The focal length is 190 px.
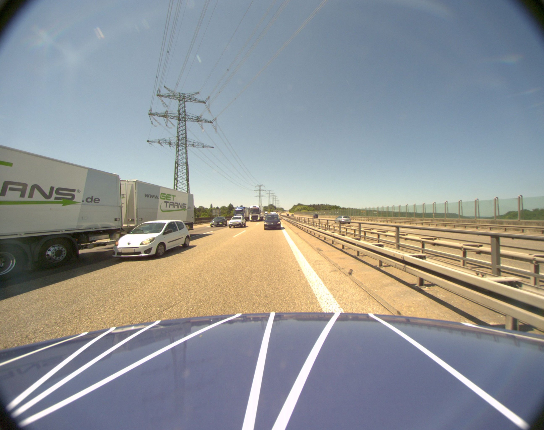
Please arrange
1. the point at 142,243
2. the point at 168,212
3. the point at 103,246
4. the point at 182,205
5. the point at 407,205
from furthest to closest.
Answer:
the point at 407,205, the point at 182,205, the point at 168,212, the point at 103,246, the point at 142,243

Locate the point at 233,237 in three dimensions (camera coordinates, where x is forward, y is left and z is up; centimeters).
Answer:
(1482, 310, -158)

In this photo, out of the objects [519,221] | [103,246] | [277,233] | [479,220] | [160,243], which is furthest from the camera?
[479,220]

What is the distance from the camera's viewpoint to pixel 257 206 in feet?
151

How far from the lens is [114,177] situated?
869 cm

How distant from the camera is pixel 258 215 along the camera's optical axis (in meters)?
45.4

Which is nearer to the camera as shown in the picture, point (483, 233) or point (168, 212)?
point (168, 212)

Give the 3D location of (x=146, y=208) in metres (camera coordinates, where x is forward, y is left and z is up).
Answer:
(10.79, 7.16, 0.51)

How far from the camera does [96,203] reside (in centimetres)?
769

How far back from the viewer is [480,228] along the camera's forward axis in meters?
22.3

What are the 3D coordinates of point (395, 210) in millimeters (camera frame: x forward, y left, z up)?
(38777, -24802, 1384)

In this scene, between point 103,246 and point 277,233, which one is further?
point 277,233

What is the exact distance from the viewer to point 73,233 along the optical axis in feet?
22.5

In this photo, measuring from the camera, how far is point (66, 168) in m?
6.66

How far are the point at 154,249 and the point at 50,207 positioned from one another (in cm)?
332

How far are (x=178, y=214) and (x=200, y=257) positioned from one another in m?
7.98

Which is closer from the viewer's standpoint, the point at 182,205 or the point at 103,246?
the point at 103,246

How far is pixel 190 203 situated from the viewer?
1641 cm

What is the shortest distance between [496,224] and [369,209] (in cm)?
2829

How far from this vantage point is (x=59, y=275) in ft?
19.9

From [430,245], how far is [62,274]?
463 inches

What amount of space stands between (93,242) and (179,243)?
3149 millimetres

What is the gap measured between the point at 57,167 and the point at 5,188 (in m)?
1.49
